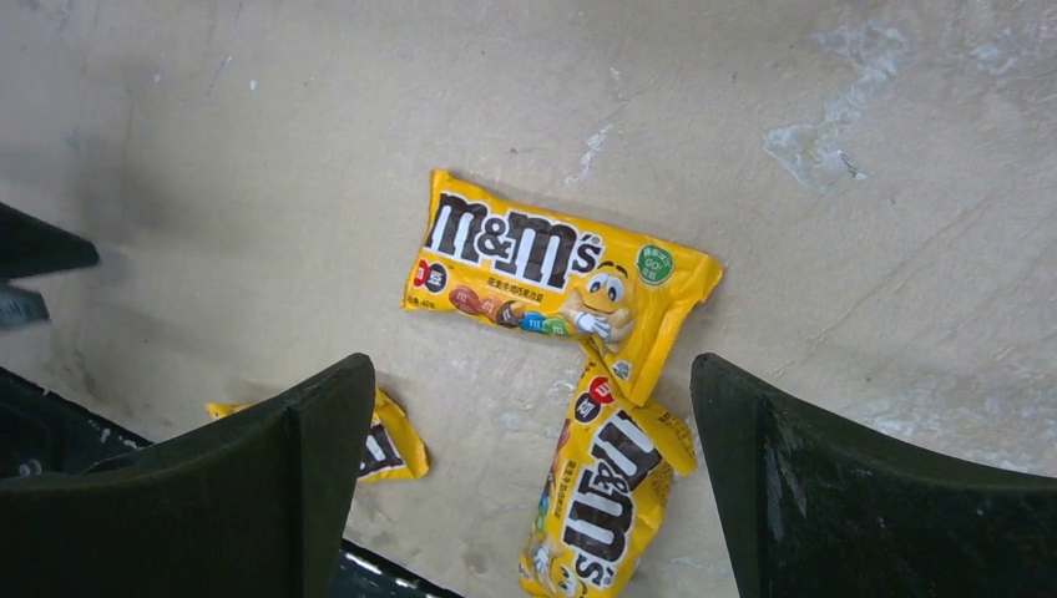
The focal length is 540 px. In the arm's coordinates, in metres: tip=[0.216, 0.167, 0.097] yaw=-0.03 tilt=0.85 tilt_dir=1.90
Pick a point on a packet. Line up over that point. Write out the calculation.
Packet: at (552, 274)
Going straight down, the gripper lands at: (591, 333)
Offset right in the image: about -0.019 m
Offset up in the image: about 0.021 m
Image right, in the arm's axes = (cos(yaw), sin(yaw)) = (cos(-0.03), sin(-0.03)) = (1.000, -0.030)
Image up, in the arm's axes = (-sin(yaw), cos(yaw)) = (0.030, 1.000)
Move = offset right * image right + offset up * image up = -0.019 * (1.000, -0.030) + 0.021 * (0.030, 1.000) = (-0.018, 0.022) m
Goal = tip + move = (0.216, 0.167) + (-0.018, 0.022) = (0.198, 0.189) m
Distance to move = sqrt((-0.018)^2 + 0.022^2) = 0.028 m
Lined up to begin with (within 0.02 m)? 0.028 >= 0.02, so no
